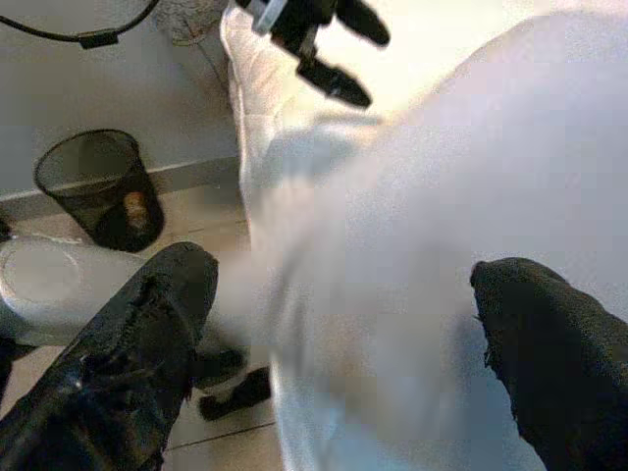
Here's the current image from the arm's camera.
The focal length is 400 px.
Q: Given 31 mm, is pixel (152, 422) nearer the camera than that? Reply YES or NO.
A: NO.
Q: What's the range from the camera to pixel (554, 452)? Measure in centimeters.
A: About 7.2 cm.
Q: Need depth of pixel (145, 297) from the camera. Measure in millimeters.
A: About 74 mm.
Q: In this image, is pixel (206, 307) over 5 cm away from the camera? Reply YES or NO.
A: YES.
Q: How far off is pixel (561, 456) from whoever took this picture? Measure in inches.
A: About 2.7 in.
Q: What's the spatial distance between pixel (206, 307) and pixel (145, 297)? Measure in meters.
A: About 0.021 m.
